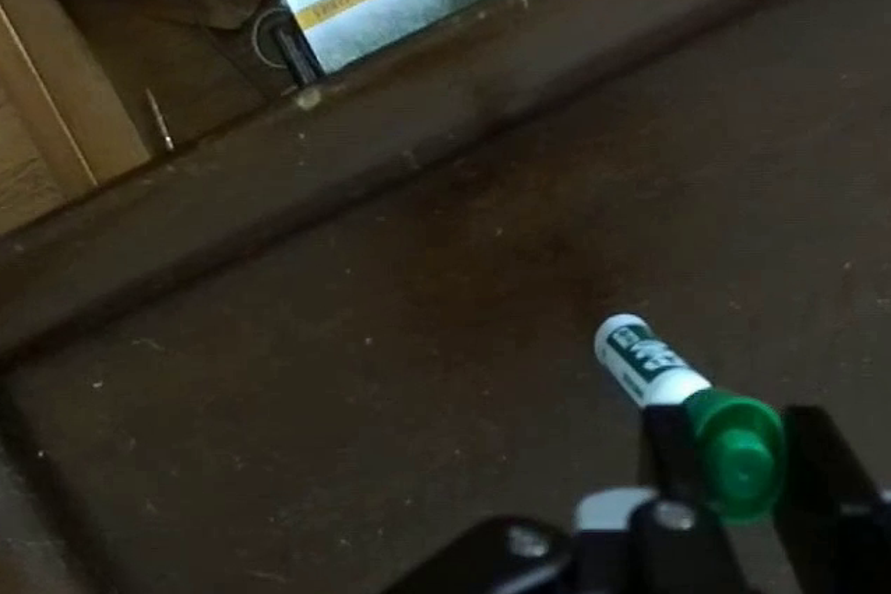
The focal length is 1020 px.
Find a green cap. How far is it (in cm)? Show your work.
Pixel: (739, 429)
Opposite edges: (726, 392), (762, 518)
Apparent size = sqrt((762 - 726)**2 + (518 - 392)**2) = 131 px
Real size ~ 2.1 cm
Distance from the camera = focal length * real size / apparent size = 1020 * 2.1 / 131 = 16.4 cm
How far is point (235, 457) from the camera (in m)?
0.315
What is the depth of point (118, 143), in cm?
36.2
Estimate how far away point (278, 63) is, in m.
0.392
